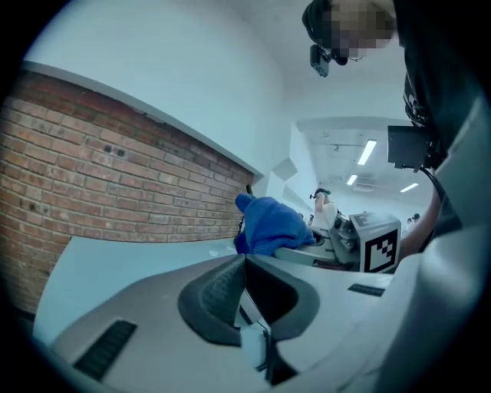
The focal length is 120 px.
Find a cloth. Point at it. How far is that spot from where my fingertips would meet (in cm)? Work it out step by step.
Where the fingertips would meet: at (253, 249), depth ≈ 11.0 cm
Cloth: at (273, 226), depth ≈ 14.7 cm
Ahead = object depth − fingertip depth = 14.7 − 11.0 = 3.7 cm
Right of the fingertips ≈ 2.8 cm
Down from the fingertips ≈ -1.4 cm
Distance = √(ahead² + right² + down²) = √(3.7² + 2.8² + (-1.4)²) = 4.8 cm
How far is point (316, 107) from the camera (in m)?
0.973
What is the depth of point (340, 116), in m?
0.824
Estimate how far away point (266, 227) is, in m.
0.148
